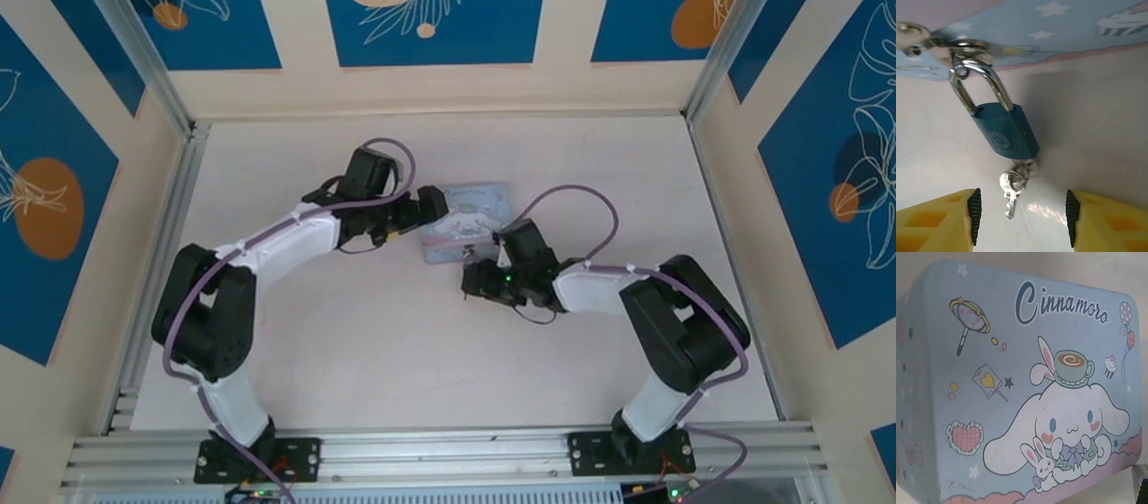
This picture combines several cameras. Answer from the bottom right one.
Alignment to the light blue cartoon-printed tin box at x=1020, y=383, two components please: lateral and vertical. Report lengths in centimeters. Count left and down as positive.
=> -1.3, -1.2
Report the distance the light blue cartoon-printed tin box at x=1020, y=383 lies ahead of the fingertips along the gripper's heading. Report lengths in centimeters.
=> 6.3
